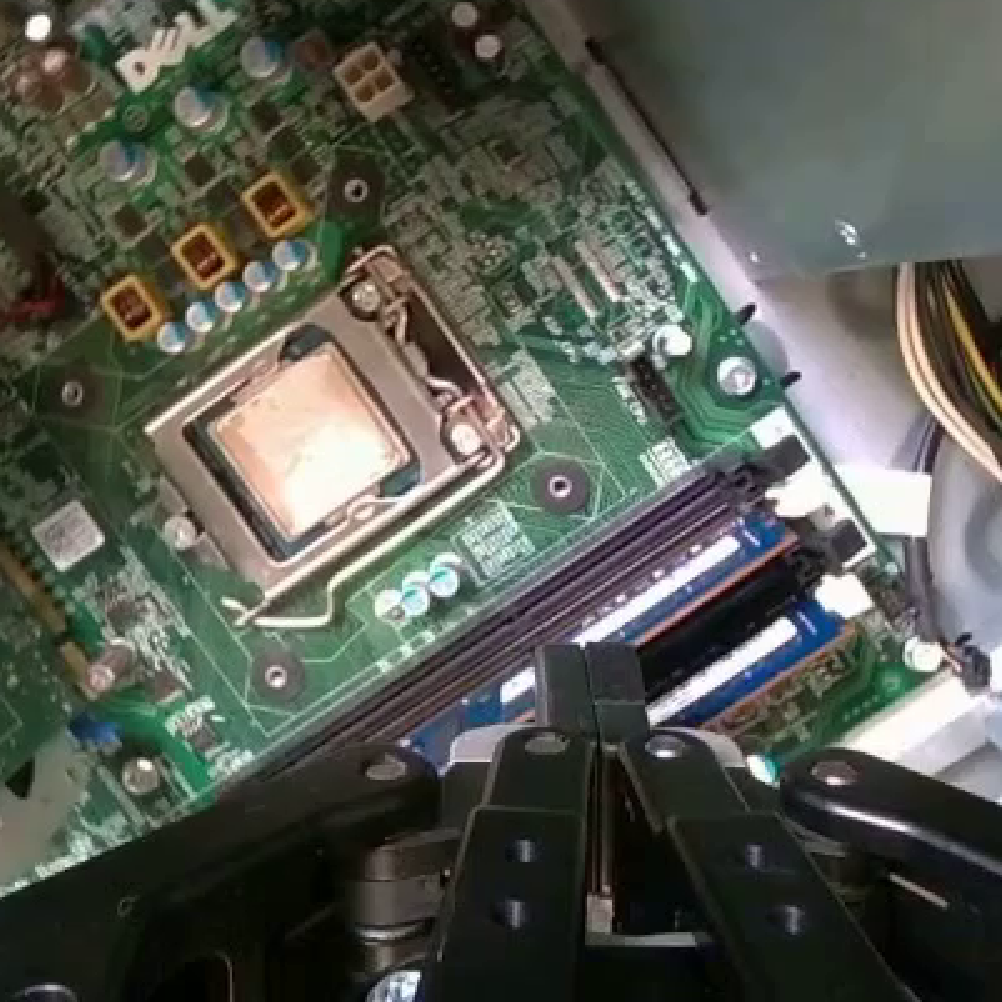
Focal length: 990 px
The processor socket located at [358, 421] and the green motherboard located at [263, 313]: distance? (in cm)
Around 3 cm, point to point.
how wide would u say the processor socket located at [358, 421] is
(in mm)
Just about 67 mm.
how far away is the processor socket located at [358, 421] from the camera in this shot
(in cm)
Roughly 20 cm.
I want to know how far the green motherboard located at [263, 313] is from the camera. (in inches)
I'd estimate 8 in.
